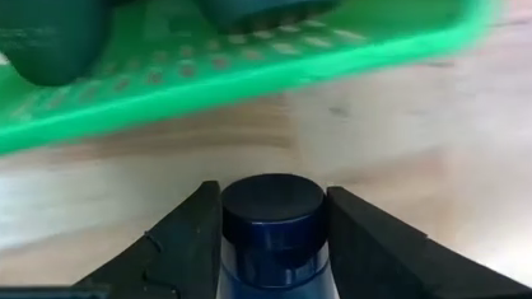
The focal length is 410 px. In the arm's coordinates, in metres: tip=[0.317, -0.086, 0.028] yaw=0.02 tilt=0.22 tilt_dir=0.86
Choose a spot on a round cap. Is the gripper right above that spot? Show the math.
Round cap: at (273, 209)
Where the gripper would land: (273, 201)
Error right in the picture: about -0.001 m
Error up in the picture: about 0.000 m
Picture right, in the arm's axes = (cos(yaw), sin(yaw)) = (cos(0.02), sin(0.02)) = (1.000, 0.020)
Picture up, in the arm's axes = (-sin(yaw), cos(yaw)) = (-0.020, 1.000)
Move = error right * picture right + error up * picture up = -0.001 * (1.000, 0.020) + 0.000 * (-0.020, 1.000) = (-0.001, 0.000) m
Goal = tip + move = (0.317, -0.086) + (-0.001, 0.000) = (0.316, -0.086) m
Distance to move = sqrt((-0.001)^2 + 0.000^2) = 0.001 m
Lined up (within 0.02 m)? 0.001 < 0.02, so yes
